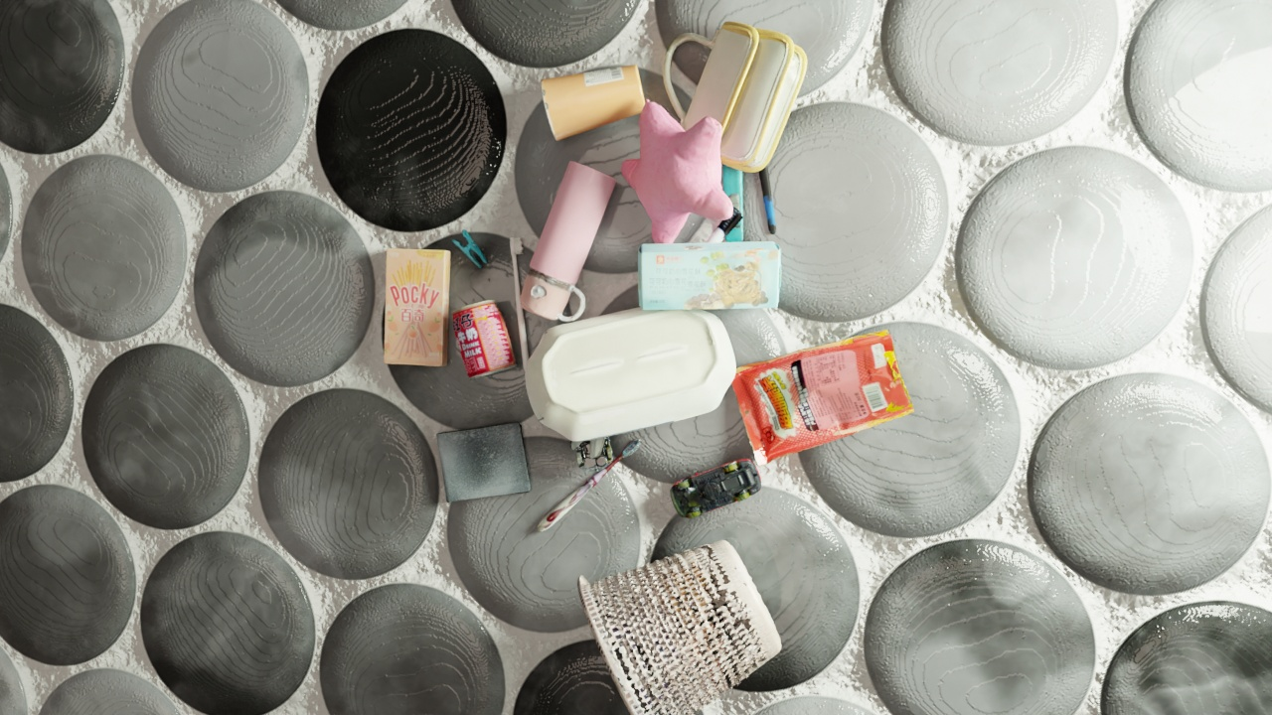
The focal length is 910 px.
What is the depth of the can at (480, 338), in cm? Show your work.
Edge pixels: (474, 303), (494, 374)
Actual size ≈ 9.7 cm
Size in the image = √((494 - 474)² + (374 - 303)²) = 74 px
Depth = focal length · actual size / size in the image = 910 · 9.7 / 74 = 119.3 cm
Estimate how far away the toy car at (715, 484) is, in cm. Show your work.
Edge pixels: (672, 502), (758, 472)
Actual size ≈ 11.7 cm
Size in the image = √((758 - 672)² + (502 - 472)²) = 91 px
Depth = focal length · actual size / size in the image = 910 · 11.7 / 91 = 117.0 cm
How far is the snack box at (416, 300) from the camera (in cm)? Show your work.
Edge pixels: (418, 249), (415, 366)
Actual size ≈ 15.8 cm
Size in the image = √((418 - 415)² + (366 - 249)²) = 117 px
Depth = focal length · actual size / size in the image = 910 · 15.8 / 117 = 122.9 cm
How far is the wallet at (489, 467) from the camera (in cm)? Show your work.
Edge pixels: (441, 468), (526, 457)
Actual size ≈ 11.7 cm
Size in the image = √((526 - 441)² + (468 - 457)²) = 86 px
Depth = focal length · actual size / size in the image = 910 · 11.7 / 86 = 123.8 cm
